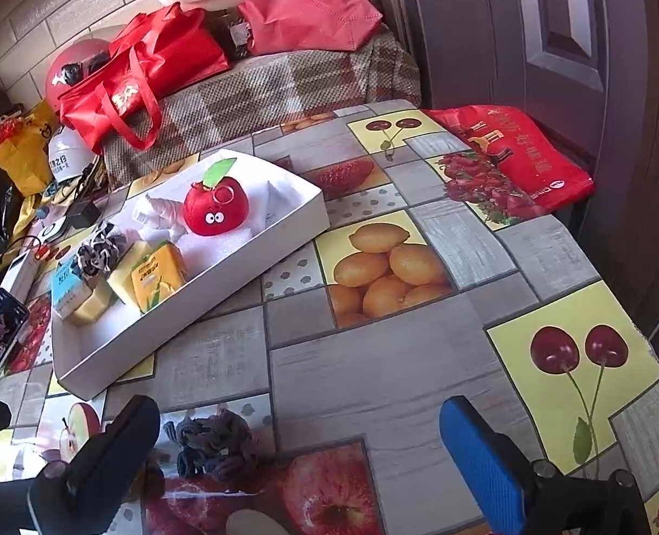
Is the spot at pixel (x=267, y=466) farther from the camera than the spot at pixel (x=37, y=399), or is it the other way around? The spot at pixel (x=37, y=399).
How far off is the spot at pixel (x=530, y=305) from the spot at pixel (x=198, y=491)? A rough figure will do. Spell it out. Eleven inches.
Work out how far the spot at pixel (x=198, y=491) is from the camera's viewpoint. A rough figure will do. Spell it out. Seven inches.
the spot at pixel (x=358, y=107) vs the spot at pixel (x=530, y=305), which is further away The spot at pixel (x=358, y=107).
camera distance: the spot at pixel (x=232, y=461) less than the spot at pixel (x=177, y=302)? Yes.
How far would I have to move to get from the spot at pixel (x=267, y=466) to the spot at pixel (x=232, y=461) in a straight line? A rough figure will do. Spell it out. One inch.
